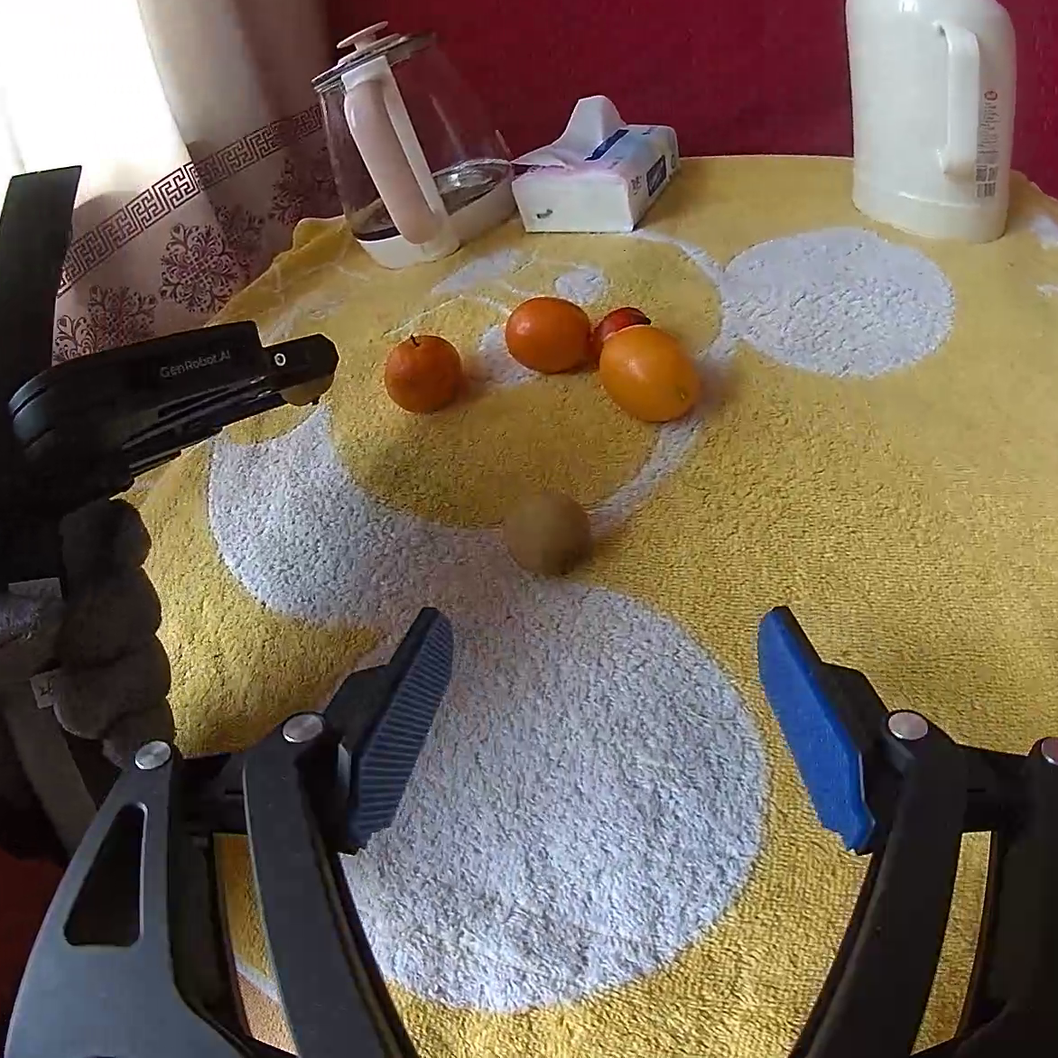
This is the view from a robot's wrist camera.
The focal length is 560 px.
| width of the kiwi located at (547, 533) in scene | 0.031 m |
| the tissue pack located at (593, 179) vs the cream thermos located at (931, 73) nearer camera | the cream thermos |
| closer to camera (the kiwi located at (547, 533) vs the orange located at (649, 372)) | the kiwi |
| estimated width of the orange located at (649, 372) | 0.046 m |
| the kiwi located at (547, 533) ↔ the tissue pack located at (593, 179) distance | 0.278 m |
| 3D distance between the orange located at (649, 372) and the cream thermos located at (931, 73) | 0.270 m |
